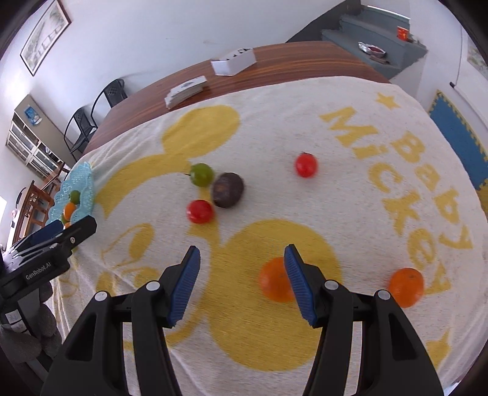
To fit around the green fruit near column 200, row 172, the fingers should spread 3.0 cm.
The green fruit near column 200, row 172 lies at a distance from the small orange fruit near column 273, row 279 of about 14.9 cm.
